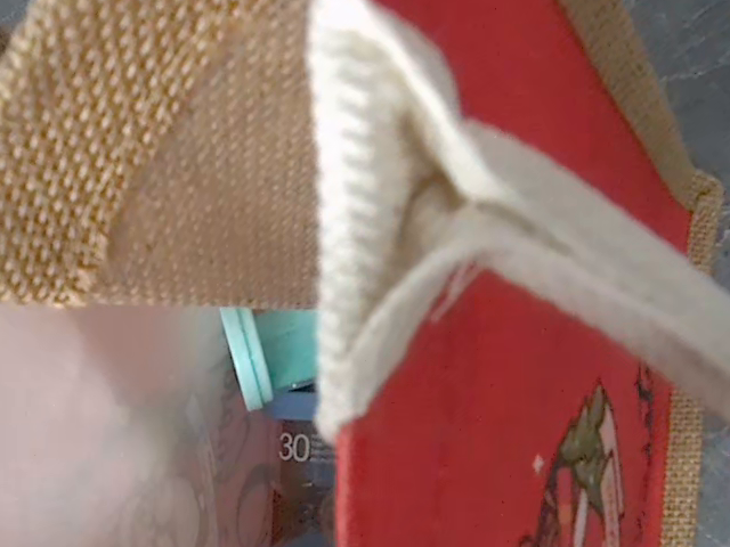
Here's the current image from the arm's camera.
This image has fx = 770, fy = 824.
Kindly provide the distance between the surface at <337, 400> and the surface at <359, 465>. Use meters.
0.006 m
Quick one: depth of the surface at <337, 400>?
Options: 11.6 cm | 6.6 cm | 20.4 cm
6.6 cm
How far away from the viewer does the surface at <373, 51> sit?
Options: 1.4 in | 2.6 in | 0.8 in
2.6 in
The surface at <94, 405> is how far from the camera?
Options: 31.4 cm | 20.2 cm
20.2 cm
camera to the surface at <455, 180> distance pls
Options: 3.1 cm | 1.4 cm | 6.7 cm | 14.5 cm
6.7 cm
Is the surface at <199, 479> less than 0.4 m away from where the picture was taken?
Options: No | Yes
Yes
